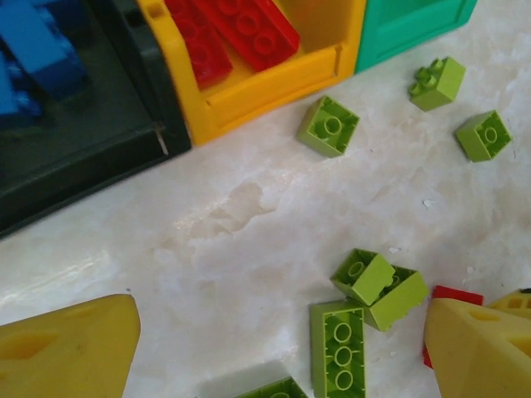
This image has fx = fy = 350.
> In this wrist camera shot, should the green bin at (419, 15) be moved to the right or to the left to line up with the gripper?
Left.
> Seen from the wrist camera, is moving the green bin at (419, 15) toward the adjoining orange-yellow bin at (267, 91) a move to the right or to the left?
Left.
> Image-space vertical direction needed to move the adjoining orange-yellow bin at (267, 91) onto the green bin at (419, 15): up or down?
Up.
